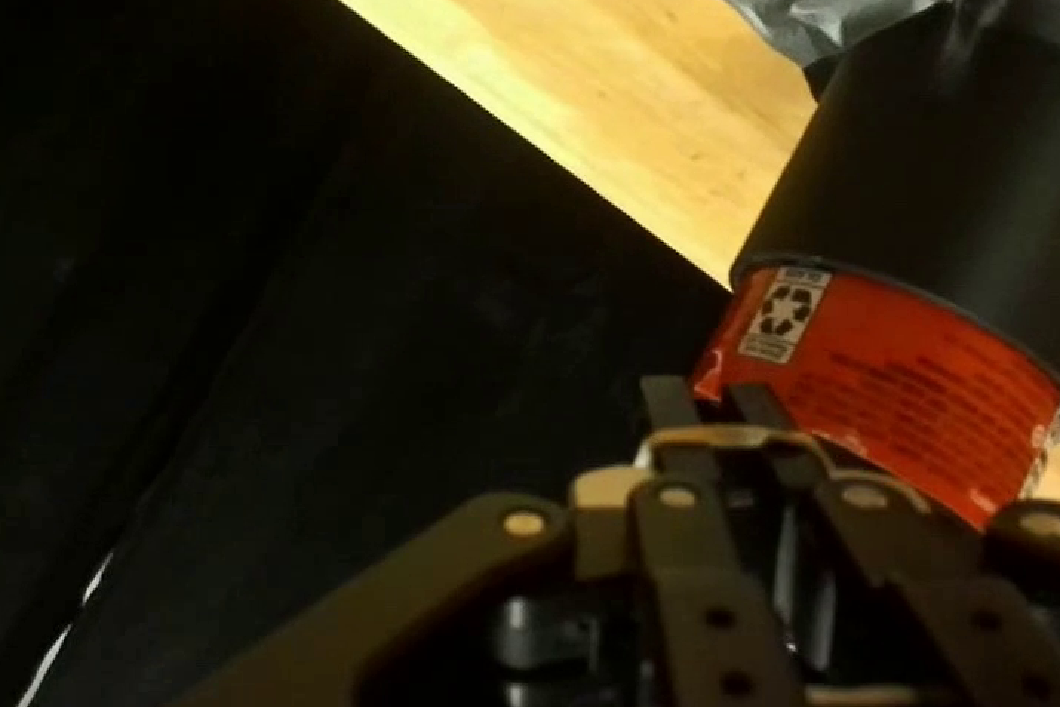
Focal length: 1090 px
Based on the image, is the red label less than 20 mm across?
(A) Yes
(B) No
B

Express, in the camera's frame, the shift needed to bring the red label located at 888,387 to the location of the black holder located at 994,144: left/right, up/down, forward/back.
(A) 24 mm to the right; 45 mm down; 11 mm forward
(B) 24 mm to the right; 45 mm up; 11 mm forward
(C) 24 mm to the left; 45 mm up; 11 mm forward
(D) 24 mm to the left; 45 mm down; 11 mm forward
B

